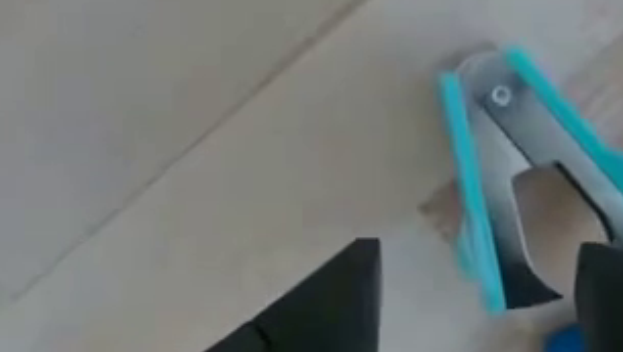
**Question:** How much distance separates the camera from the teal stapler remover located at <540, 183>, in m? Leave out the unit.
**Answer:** 0.152

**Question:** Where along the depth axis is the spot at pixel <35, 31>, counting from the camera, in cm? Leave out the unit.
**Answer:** 14.6

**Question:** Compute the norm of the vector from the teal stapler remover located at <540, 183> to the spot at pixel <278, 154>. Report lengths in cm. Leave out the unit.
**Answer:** 6.2

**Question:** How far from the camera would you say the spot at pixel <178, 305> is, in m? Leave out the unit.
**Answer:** 0.158

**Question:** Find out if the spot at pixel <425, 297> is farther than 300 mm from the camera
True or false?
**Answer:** false

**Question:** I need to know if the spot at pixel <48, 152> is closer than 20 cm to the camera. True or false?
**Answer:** true

